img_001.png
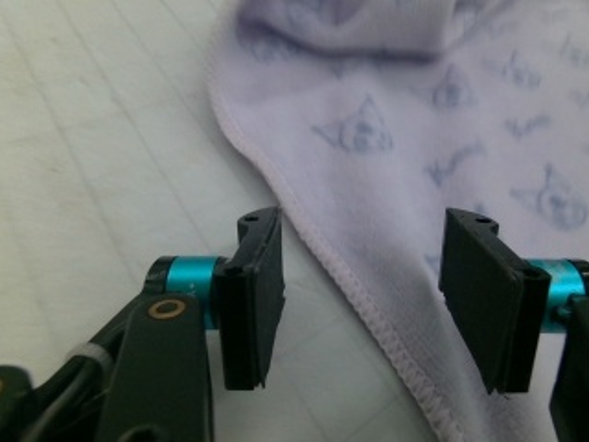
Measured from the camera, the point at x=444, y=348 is 8.7 centimeters away.
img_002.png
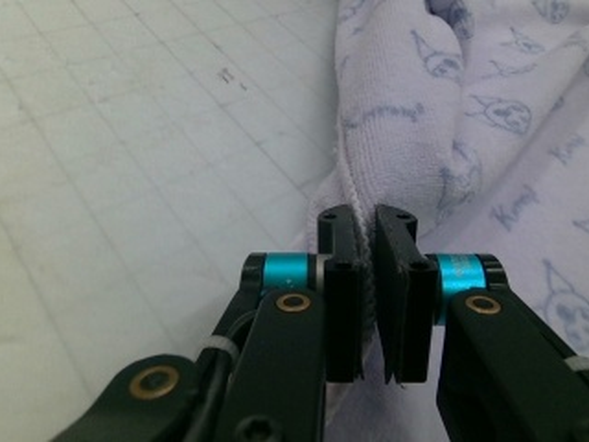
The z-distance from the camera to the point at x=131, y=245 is 11.9 centimeters.
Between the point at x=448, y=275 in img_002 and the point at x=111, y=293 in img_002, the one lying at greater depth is the point at x=111, y=293 in img_002.
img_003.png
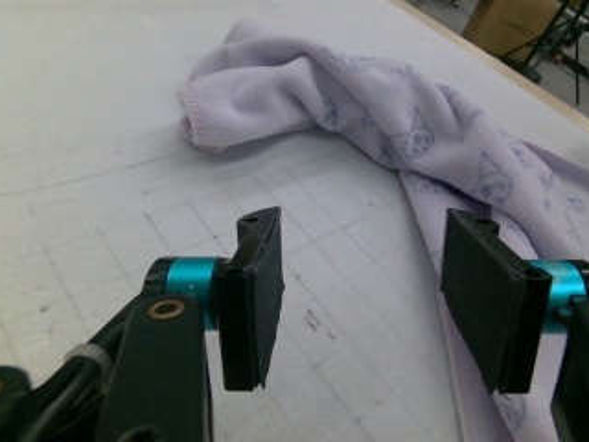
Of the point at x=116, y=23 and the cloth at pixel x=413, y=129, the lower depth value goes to the cloth at pixel x=413, y=129.
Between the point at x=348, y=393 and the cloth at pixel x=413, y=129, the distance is 15.1 centimeters.
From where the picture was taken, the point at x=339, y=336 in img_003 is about 16.1 centimeters away.
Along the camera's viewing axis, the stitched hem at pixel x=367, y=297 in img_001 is 9.1 centimeters out.
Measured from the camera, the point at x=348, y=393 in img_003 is 14.6 centimeters away.
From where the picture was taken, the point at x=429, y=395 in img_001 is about 8.1 centimeters away.
